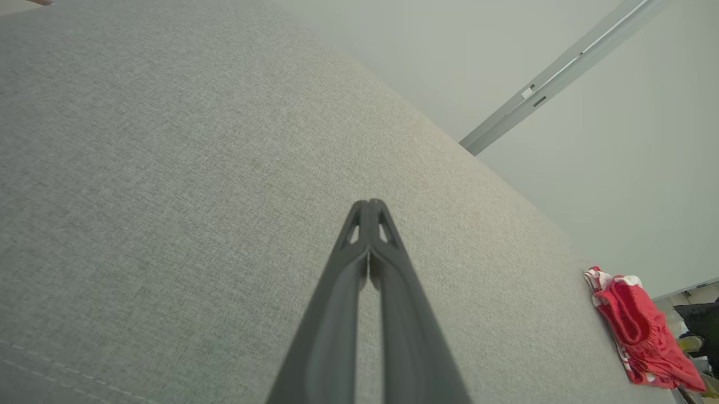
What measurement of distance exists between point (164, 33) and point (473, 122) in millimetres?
738

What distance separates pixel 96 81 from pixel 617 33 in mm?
905

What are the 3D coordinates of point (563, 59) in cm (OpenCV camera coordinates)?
(49.1, -31.9, 63.5)

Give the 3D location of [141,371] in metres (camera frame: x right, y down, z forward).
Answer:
(-0.106, 0.088, 0.127)

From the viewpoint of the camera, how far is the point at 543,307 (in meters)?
0.33

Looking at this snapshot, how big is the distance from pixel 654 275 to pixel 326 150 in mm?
1449

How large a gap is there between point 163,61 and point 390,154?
23.1 centimetres

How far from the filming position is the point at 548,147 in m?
0.78

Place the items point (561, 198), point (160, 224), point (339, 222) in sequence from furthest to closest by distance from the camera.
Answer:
point (561, 198) > point (339, 222) > point (160, 224)

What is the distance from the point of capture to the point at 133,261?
14.3cm

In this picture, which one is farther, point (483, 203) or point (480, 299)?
point (483, 203)

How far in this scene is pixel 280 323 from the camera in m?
0.17

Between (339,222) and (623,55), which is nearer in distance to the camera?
(339,222)

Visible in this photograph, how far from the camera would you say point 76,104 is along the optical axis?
0.17m

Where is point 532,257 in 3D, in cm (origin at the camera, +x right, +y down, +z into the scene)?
(24.9, 9.3, 38.5)

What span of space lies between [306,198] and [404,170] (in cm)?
13.9

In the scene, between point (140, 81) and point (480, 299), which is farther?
point (480, 299)

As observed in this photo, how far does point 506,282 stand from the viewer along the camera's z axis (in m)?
0.31

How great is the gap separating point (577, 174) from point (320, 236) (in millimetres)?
925

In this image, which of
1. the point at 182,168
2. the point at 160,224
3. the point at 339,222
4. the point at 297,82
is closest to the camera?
the point at 160,224

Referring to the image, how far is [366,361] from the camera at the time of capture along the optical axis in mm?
185

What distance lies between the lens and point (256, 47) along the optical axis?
0.986ft

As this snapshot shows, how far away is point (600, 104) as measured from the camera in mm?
679
